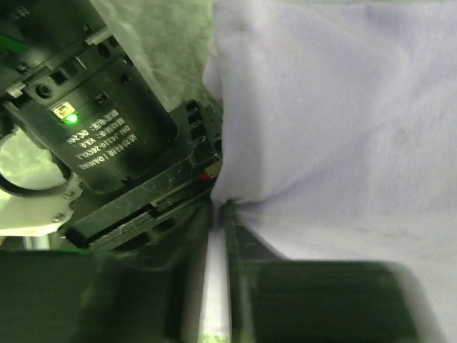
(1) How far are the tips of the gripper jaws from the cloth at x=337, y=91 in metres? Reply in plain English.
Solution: roughly 0.101 m
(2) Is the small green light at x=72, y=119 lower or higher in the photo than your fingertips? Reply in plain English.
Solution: In the photo, the small green light at x=72, y=119 appears higher than the fingertips.
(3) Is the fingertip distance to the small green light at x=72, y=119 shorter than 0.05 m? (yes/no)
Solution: no
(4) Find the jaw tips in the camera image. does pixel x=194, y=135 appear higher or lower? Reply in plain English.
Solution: In the camera image, pixel x=194, y=135 appears higher than the jaw tips.
